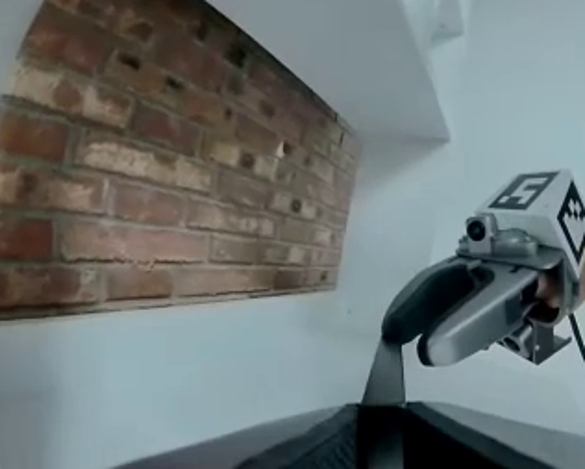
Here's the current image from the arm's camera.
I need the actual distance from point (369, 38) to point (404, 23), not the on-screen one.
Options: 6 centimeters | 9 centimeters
6 centimeters
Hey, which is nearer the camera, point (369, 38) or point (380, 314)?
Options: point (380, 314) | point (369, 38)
point (369, 38)
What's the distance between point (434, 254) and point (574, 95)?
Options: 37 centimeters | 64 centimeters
64 centimeters
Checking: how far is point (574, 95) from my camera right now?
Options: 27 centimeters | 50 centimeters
50 centimeters
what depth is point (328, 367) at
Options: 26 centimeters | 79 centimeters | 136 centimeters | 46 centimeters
46 centimeters
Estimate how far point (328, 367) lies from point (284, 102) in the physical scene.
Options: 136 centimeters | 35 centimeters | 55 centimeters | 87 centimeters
55 centimeters
